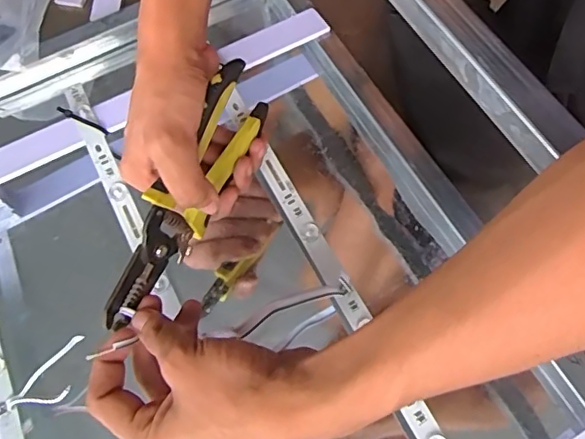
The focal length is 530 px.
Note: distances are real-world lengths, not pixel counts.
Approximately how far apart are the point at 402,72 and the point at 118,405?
326 millimetres

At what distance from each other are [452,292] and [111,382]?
0.195 m

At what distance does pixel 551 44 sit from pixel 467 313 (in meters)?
0.302

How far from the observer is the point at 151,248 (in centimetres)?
31.5

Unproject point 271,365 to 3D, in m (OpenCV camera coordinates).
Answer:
(-0.010, 0.069, 0.252)

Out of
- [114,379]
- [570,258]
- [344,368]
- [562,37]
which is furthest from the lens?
[562,37]

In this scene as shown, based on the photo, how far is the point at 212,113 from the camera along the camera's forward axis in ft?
1.046

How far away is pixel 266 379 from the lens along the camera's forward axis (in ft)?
0.805

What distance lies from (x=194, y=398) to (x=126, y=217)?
17.3 centimetres

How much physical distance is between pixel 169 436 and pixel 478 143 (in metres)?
0.278

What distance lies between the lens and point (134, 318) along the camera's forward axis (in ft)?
1.009

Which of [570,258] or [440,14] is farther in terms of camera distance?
[440,14]

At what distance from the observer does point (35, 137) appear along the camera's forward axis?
415 millimetres

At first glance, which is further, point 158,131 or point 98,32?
point 98,32

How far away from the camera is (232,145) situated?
14.09 inches

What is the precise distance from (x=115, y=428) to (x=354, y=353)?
13.6cm

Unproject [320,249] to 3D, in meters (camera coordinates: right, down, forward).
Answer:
(0.019, 0.020, 0.360)

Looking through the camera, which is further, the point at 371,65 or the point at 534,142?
the point at 371,65

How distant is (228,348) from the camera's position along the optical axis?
260 mm

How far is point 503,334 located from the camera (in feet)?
0.598

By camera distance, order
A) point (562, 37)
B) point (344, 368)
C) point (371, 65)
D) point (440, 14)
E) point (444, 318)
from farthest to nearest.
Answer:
point (371, 65)
point (562, 37)
point (440, 14)
point (344, 368)
point (444, 318)

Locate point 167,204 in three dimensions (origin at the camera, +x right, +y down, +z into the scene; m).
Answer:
(-0.071, -0.008, 0.308)

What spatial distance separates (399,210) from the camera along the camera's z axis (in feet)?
1.269
